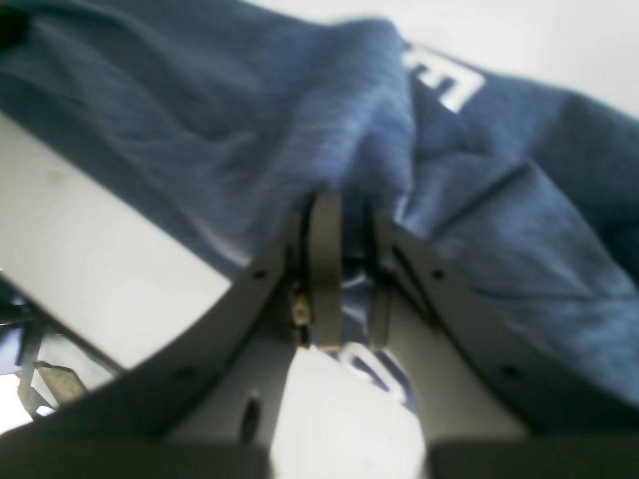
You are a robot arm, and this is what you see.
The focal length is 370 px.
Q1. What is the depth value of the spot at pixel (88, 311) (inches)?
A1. Roughly 10.8 inches from the viewpoint.

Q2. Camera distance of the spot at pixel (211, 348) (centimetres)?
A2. 6.4 centimetres or so.

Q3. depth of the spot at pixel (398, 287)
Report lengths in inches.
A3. 3.4 inches.

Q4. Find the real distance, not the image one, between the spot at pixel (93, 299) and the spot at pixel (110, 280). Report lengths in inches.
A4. 0.9 inches

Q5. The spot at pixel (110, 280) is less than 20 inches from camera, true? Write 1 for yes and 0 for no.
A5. 1

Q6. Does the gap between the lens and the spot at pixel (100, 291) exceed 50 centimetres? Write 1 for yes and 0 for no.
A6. 0

